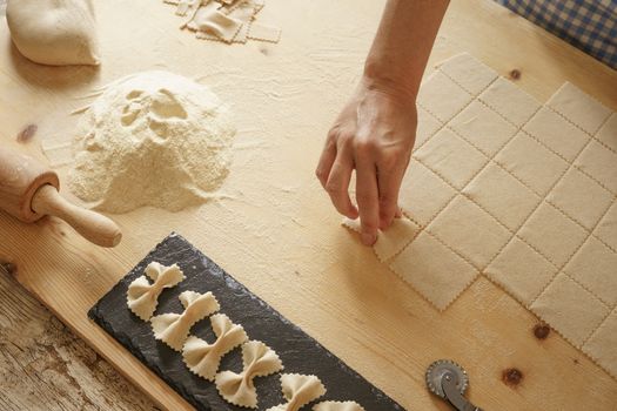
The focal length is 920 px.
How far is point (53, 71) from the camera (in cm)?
95.2
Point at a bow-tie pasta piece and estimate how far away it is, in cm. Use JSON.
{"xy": [185, 319], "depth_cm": 79.6}
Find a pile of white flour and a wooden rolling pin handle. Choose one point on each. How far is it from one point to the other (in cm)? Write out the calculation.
Pile of white flour: at (152, 145), depth ≈ 86.3 cm
Wooden rolling pin handle: at (76, 217), depth ≈ 81.3 cm
Difference across the image ≈ 8.9 cm
Depth difference = 86.3 - 81.3 = 5.0 cm
Total distance = √(difference across the image² + depth difference²) = √(8.9² + 5.0²) = 10.2 cm
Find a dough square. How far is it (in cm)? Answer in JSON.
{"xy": [434, 270], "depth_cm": 85.1}
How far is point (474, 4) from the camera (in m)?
1.049
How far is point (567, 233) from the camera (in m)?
0.881
